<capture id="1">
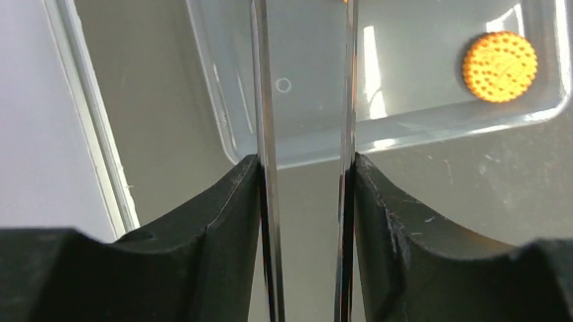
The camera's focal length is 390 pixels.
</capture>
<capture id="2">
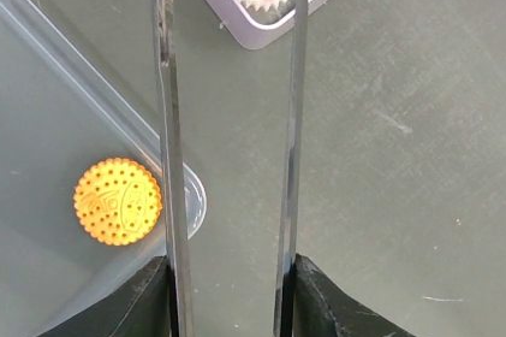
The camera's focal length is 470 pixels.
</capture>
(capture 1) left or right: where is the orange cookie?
right
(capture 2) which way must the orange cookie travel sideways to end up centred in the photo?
right
